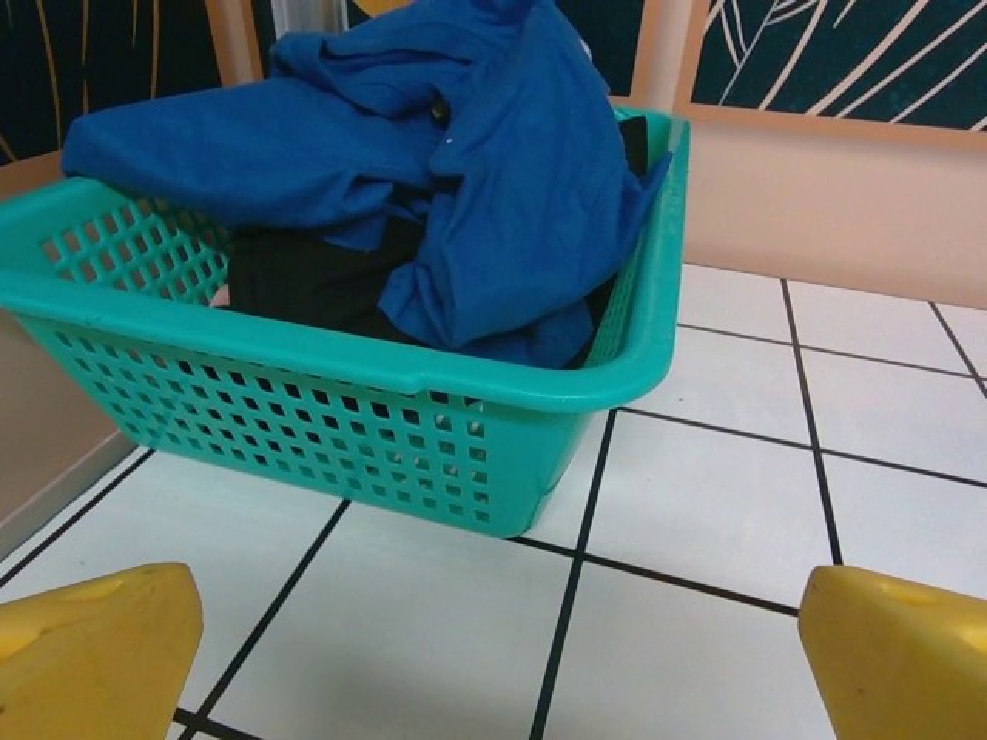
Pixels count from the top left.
the teal basket at (309, 393) left or right of hand ... left
the teal basket at (309, 393) distance from viewpoint ... 19.9 centimetres
